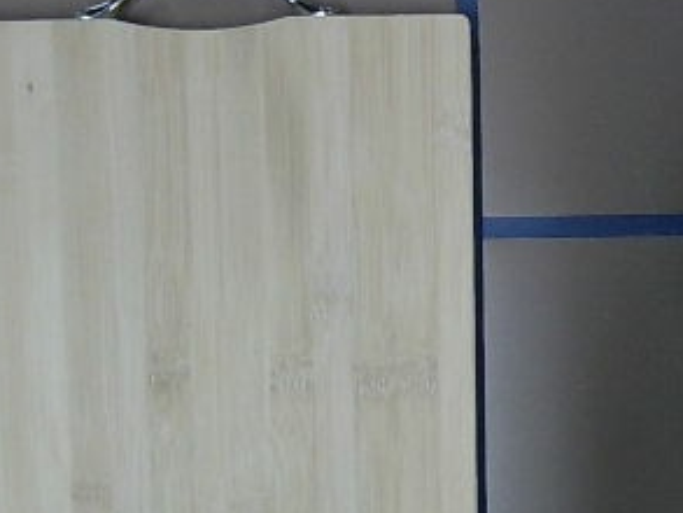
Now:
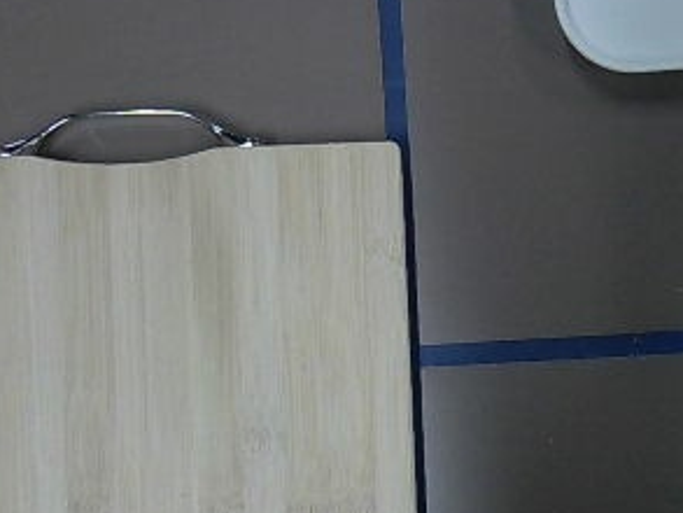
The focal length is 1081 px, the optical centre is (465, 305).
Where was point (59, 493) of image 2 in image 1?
[139, 345]
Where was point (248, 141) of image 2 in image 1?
[321, 10]
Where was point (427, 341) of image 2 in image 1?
[491, 214]
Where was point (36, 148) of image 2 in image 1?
[115, 11]
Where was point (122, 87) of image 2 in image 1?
out of view
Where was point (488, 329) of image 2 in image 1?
[550, 204]
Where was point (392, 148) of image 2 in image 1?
[462, 20]
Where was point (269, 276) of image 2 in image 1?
[339, 145]
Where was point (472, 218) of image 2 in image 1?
[538, 93]
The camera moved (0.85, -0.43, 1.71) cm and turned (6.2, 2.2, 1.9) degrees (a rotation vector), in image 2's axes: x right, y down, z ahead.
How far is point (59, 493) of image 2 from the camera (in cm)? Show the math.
In image 1: (139, 345)
Lens distortion: small
Corrected for the turn = (139, 345) rotated by (-6.2, -2.2, -1.9) degrees = (93, 476)
Parallax in x = 93 - 59 = 34 px
Pixels from centre = 93 - 465 = -372 px
Depth = (focal length * move right - pixels from centre * move ahead) / parallax = (1081 * 0.85 - (-372) * 1.71) / 34 = (918.85 - (-636.12)) / 34 = 1554.97 / 34 = 45.7 cm
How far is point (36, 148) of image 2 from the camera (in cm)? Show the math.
In image 1: (115, 11)
Lens distortion: small
Corrected for the turn = (115, 11) rotated by (-6.2, -2.2, -1.9) degrees = (69, 143)
Parallax in x = 69 - 36 = 33 px
Pixels from centre = 69 - 465 = -396 px
Depth = (focal length * move right - pixels from centre * move ahead) / parallax = (1081 * 0.85 - (-396) * 1.71) / 33 = (918.85 - (-677.16)) / 33 = 1596.01 / 33 = 48.4 cm
